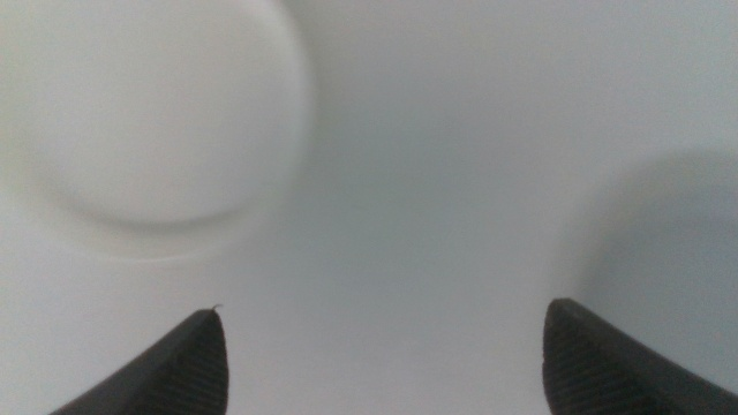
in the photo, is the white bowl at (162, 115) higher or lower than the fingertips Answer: The white bowl at (162, 115) is higher in the photo.
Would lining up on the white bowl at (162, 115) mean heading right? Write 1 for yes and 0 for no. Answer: 0
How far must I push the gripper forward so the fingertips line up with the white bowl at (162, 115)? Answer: It's 205 millimeters.
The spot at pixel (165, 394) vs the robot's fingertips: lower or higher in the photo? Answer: In the photo, the spot at pixel (165, 394) appears lower than the robot's fingertips.
